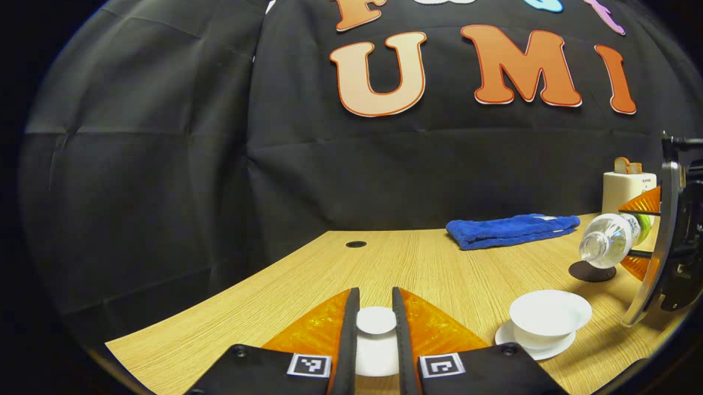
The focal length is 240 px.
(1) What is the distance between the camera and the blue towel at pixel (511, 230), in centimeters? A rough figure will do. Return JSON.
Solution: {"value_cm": 49}
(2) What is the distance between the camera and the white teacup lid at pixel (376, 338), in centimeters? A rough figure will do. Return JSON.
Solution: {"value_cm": 9}
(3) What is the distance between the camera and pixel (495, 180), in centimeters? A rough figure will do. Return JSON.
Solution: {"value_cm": 59}
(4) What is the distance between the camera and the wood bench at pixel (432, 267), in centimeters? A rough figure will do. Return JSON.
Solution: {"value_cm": 44}
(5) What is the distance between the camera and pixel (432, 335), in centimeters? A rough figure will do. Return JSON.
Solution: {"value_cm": 8}
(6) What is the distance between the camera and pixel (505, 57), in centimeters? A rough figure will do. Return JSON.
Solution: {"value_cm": 48}
